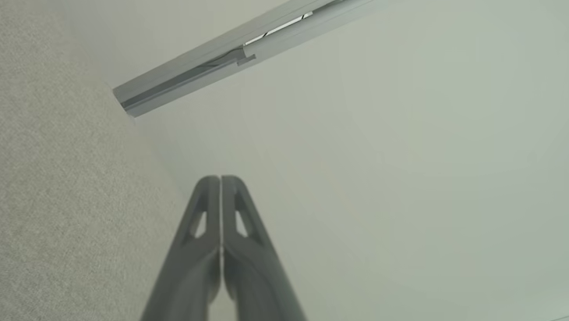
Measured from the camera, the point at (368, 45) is 0.661 m away.
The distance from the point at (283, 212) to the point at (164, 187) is 0.474 m.
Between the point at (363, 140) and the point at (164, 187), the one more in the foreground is the point at (164, 187).
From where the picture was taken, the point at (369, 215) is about 0.858 m away.
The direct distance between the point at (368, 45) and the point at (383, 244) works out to 0.457 m.
